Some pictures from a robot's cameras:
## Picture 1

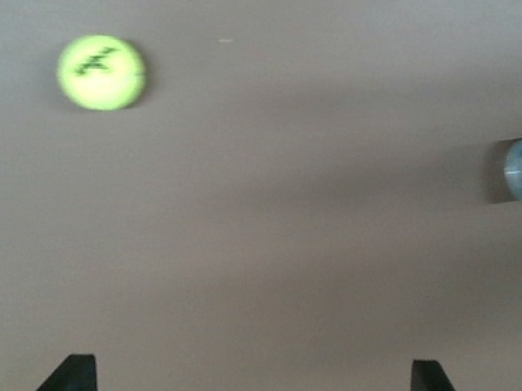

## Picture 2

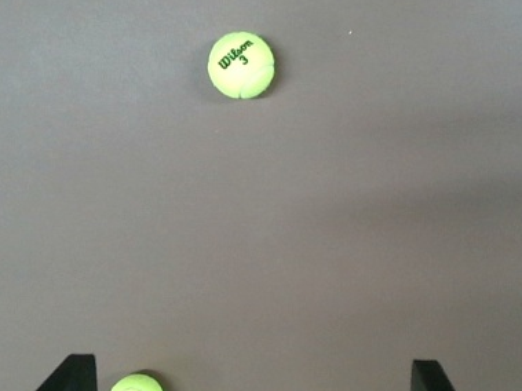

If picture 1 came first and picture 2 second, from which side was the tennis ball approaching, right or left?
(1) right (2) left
2
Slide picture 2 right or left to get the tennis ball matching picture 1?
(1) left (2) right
1
